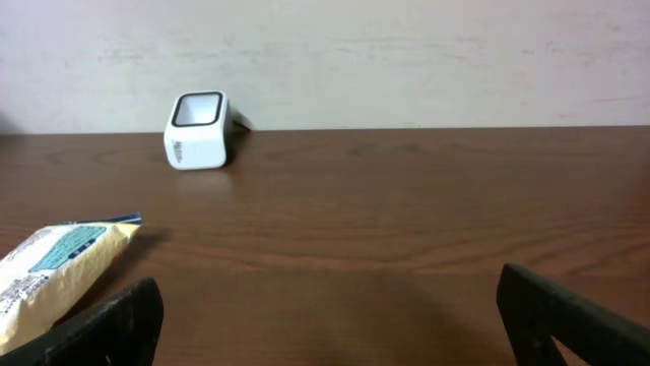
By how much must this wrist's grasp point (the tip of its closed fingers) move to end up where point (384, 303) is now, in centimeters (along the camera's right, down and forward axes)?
(5.4, 7.0, 18.8)

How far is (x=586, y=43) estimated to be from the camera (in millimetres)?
491

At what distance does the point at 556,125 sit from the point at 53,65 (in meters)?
0.89

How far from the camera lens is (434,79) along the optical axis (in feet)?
1.77

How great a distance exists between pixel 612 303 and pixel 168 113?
66.8 centimetres

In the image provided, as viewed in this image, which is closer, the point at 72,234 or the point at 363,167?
the point at 72,234

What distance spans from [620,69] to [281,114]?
545 millimetres

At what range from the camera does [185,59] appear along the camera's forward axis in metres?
0.56

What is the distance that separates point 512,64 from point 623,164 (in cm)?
20.9

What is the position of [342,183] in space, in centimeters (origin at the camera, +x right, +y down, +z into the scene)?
(2.8, 0.3, 44.9)

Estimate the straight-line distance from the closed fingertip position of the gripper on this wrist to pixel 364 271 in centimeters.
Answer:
22.9

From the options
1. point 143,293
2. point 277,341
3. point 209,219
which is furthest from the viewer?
point 209,219

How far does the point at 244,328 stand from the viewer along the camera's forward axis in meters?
0.27

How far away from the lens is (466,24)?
1.614 feet

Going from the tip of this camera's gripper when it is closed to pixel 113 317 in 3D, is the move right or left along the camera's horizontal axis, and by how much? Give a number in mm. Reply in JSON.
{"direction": "left", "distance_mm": 45}

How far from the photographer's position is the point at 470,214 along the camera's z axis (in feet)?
1.25

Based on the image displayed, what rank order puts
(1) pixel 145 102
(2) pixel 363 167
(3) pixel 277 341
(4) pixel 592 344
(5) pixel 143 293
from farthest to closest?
(1) pixel 145 102, (2) pixel 363 167, (3) pixel 277 341, (5) pixel 143 293, (4) pixel 592 344

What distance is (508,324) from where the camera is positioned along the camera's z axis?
0.282 ft

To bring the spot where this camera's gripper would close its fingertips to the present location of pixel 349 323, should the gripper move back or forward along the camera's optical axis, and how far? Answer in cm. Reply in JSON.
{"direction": "forward", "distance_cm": 17.3}

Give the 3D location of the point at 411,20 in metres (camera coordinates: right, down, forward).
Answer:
(0.136, -0.243, 0.495)

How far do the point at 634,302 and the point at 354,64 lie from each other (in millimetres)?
444

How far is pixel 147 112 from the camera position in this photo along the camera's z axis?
2.012 ft

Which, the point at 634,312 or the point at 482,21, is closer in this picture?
the point at 634,312

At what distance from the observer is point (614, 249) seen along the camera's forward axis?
323 millimetres

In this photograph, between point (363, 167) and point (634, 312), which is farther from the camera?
point (363, 167)

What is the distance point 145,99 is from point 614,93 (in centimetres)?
79.9

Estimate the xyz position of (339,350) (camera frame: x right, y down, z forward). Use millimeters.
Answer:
(13, 128, 249)
